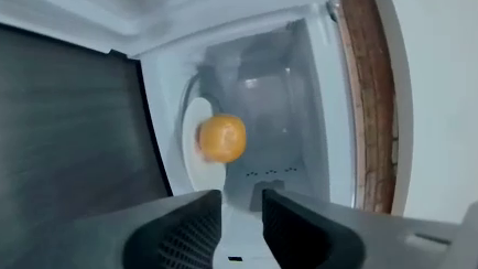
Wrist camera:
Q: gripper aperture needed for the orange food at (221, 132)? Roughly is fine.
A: 6 cm
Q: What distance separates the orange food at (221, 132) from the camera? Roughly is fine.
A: 21 cm
